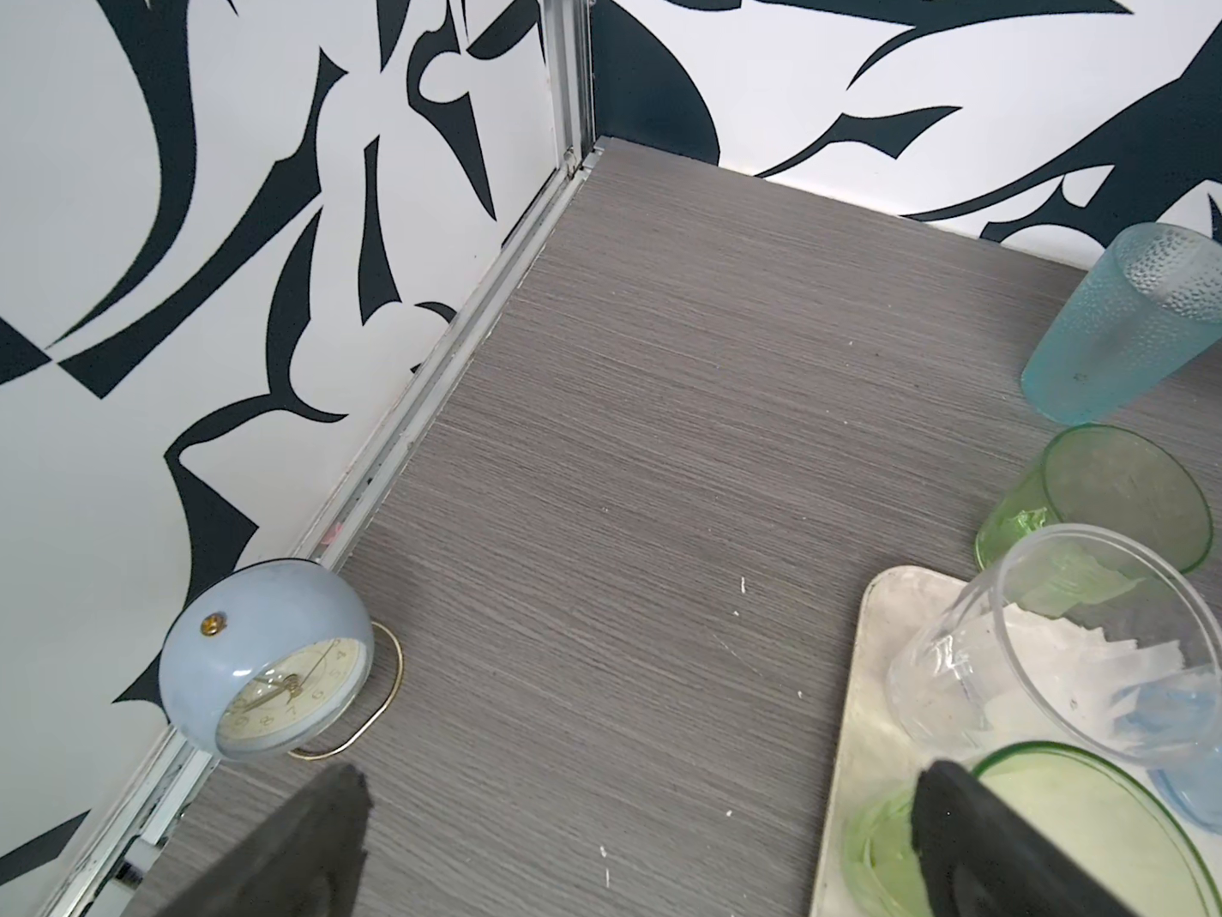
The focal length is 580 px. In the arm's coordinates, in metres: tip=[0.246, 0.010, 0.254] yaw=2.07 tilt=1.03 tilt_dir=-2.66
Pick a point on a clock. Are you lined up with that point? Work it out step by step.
Clock: pixel (268, 648)
Where the gripper would land, going straight down: (616, 838)
Error right in the picture ≈ -0.156 m
Error up in the picture ≈ 0.066 m
Picture right, in the arm's axes = (cos(yaw), sin(yaw)) = (cos(2.07), sin(2.07)) = (-0.479, 0.878)
Picture up, in the arm's axes = (-sin(yaw), cos(yaw)) = (-0.878, -0.479)
Move = error right × picture right + error up × picture up = -0.156 × (-0.479, 0.878) + 0.066 × (-0.878, -0.479) = (0.017, -0.169) m
New position = tip + move = (0.246, 0.010) + (0.017, -0.169) = (0.263, -0.159) m
Length of the move = √(0.017² + (-0.169)²) = 0.170 m
Lined up (within 0.02 m)? 0.170 ≥ 0.02, so no
